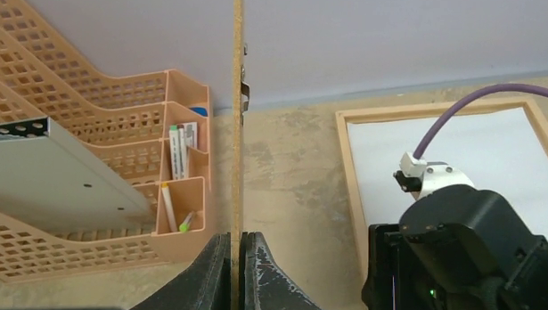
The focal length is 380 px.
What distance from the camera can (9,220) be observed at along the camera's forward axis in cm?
40.9

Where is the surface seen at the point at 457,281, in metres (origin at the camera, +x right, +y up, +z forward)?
(0.121, -0.083, 0.250)

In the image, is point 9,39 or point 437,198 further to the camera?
point 9,39

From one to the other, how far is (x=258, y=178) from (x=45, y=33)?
402 mm

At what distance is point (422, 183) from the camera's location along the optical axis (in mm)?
347

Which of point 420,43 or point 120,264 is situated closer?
point 120,264

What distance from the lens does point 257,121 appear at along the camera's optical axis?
0.705m

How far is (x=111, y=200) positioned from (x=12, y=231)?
0.118m

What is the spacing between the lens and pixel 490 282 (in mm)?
234

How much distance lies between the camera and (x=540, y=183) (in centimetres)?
58.4

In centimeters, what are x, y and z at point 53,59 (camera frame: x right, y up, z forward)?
(-35.9, 15.5, 61.4)

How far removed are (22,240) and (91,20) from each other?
34.5 cm

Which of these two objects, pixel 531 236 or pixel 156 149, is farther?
pixel 156 149

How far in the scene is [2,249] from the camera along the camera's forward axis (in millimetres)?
460

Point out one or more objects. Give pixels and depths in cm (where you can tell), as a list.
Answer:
- grey panel [46,181]: 37.4 cm
- thin brown board [237,93]

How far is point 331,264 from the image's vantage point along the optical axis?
1.728ft

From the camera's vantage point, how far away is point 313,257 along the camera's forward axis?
1.753ft

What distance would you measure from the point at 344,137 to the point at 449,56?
0.827 ft
